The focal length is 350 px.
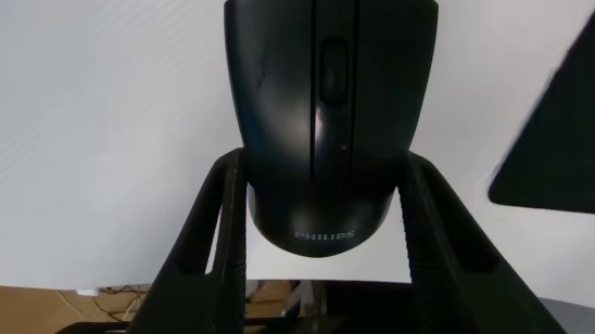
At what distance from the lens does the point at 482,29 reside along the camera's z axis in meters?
0.224

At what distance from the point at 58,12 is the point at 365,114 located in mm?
200

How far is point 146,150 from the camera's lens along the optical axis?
0.823 ft

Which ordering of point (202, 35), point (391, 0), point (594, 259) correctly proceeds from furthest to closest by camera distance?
point (594, 259)
point (202, 35)
point (391, 0)

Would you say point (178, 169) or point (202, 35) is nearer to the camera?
point (202, 35)

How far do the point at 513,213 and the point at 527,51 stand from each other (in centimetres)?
14.7

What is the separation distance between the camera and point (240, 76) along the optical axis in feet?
0.331

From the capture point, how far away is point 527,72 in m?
0.241

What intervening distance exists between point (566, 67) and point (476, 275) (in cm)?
23.6

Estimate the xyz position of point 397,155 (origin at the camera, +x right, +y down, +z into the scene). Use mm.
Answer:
(32, -4, 111)

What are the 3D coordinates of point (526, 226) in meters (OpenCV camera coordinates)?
(0.211, 0.055, 0.323)

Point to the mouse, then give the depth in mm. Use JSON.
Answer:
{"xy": [326, 102], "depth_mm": 97}

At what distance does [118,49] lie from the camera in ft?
0.700

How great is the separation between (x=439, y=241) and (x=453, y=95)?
0.190 m

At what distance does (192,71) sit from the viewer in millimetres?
224

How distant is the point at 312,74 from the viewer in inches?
3.71

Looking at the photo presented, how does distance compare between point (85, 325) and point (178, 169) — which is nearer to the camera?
point (178, 169)

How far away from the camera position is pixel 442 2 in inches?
8.43
